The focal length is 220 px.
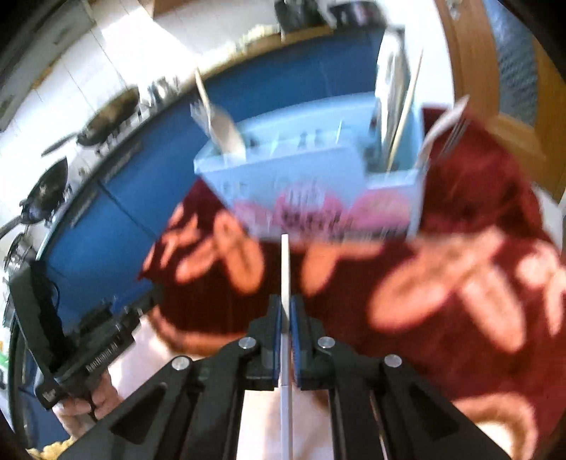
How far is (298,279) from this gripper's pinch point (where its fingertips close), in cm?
6.3

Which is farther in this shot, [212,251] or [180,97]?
[180,97]

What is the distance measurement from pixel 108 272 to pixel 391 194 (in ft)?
2.76

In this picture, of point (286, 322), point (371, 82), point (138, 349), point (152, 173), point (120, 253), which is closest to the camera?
point (286, 322)

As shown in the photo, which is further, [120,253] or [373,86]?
[373,86]

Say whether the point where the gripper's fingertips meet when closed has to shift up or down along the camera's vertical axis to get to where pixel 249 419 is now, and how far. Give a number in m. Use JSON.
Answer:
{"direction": "down", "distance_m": 0.099}

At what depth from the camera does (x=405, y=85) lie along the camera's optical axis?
4.45 inches

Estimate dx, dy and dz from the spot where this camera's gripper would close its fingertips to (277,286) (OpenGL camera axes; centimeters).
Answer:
(-0.7, -0.1, -6.5)

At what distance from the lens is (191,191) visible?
398 mm

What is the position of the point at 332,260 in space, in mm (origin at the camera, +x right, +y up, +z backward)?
(43, -13, -189)

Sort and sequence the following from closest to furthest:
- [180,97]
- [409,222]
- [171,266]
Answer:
1. [409,222]
2. [171,266]
3. [180,97]

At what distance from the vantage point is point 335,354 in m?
0.07

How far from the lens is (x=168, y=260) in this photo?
291 mm

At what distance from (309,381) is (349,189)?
0.410 feet

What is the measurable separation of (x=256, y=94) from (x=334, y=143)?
25.31 inches

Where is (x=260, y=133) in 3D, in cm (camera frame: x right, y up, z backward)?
(-2.3, 11.1, -19.3)

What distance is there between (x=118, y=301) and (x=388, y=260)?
0.868 ft

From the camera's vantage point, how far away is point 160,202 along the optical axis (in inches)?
23.64

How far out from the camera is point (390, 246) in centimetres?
17.3

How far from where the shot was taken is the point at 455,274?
0.13 metres

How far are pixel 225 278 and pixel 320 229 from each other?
0.363ft

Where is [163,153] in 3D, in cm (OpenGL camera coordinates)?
(-35.6, 27.2, -52.8)

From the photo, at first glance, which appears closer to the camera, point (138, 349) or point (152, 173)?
point (138, 349)

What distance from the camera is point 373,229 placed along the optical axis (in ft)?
0.58

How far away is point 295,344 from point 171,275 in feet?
0.81

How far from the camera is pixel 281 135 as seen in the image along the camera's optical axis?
0.19m

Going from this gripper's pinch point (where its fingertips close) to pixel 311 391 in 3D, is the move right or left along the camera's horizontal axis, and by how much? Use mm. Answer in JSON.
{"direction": "right", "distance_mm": 19}
